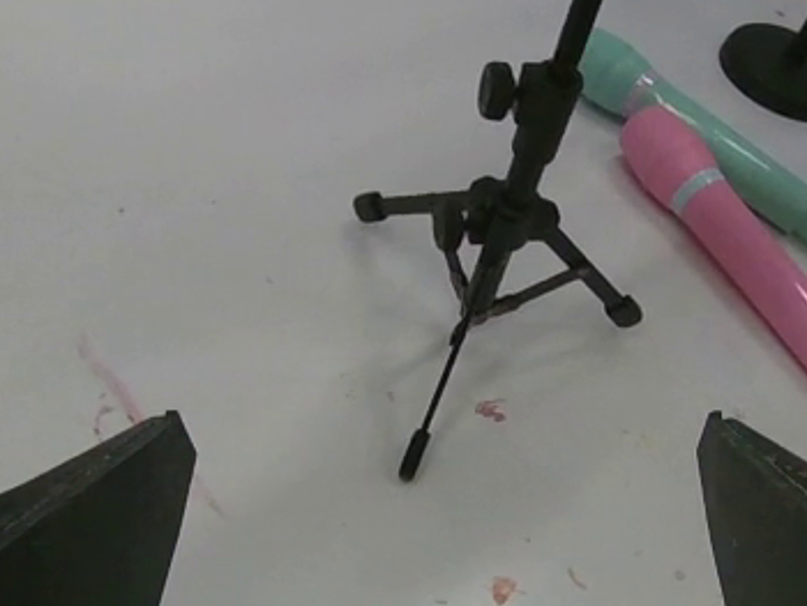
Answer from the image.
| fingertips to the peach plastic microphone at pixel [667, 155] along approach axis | 36.0 cm. |
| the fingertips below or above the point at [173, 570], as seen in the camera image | Above. |
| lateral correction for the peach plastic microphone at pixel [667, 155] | Right. |
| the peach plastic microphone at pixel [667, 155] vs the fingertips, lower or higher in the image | Higher. |
